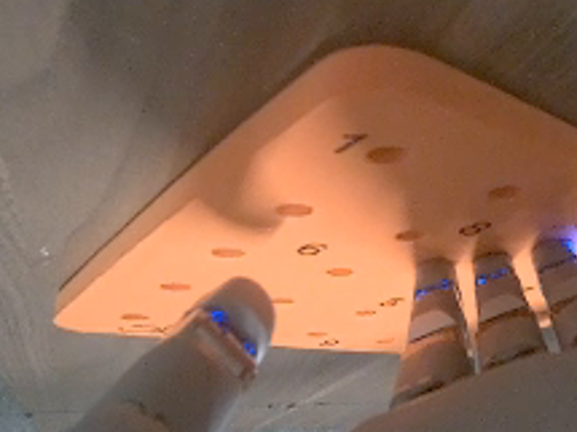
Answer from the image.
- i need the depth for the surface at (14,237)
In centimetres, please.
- roughly 15.7 cm
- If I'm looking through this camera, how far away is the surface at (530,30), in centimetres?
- roughly 7.8 cm
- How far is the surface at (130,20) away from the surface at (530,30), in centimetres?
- roughly 5.4 cm
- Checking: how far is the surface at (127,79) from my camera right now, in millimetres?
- roughly 102 mm
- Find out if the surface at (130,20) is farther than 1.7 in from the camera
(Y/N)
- Y
